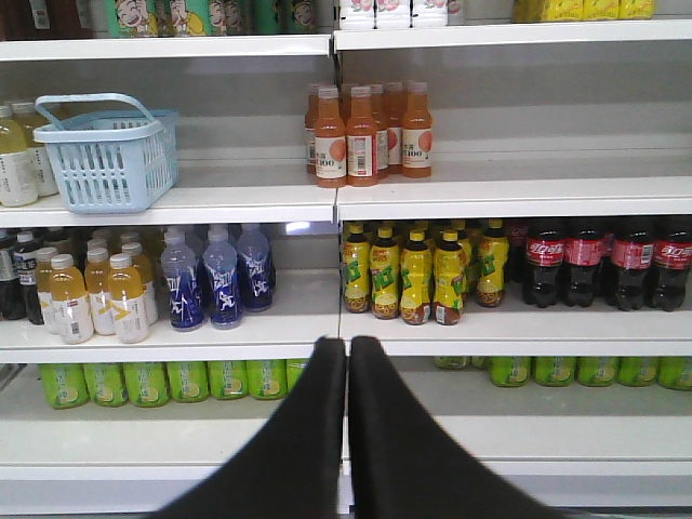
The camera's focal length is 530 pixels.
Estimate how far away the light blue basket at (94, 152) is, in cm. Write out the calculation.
Actual span ≈ 24.0 cm
Endpoints: (48, 152), (175, 152)
Span in the image = 175 - 48 = 127 px
Distance = focal length · actual span / span in the image = 530 · 24.0 / 127 = 100.2 cm
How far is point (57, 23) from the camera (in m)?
1.138
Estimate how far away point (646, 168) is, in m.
1.165
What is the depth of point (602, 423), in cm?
121.4
